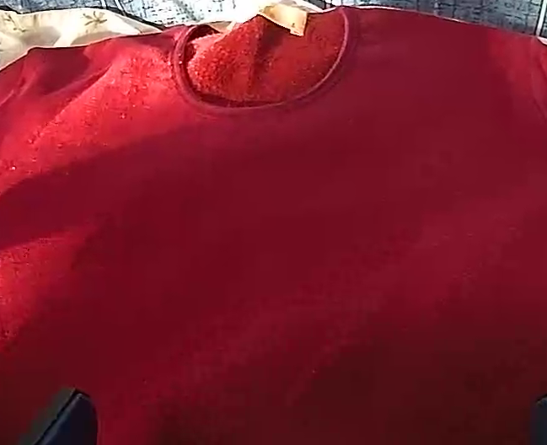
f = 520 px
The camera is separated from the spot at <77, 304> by 17.6 centimeters.
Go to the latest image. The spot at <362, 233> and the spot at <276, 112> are 8.4 centimeters apart.
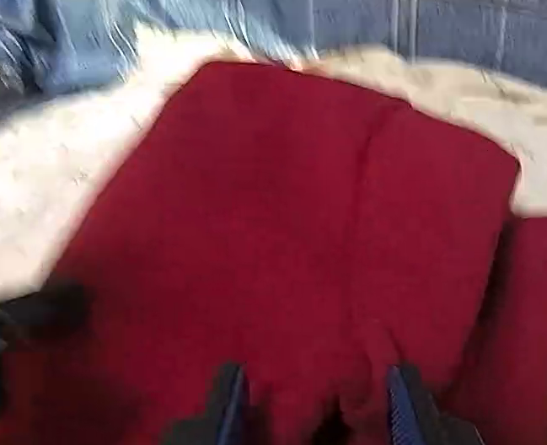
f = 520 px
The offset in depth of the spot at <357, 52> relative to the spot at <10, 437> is 24.6 centimeters.
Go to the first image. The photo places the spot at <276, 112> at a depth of 23.9 centimeters.
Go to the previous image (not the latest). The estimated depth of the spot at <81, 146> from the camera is 23.8 centimeters.
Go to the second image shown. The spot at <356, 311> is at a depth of 16.0 centimeters.
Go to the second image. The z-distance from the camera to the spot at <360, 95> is 24.0 centimeters.
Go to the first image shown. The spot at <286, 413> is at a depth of 14.1 centimeters.
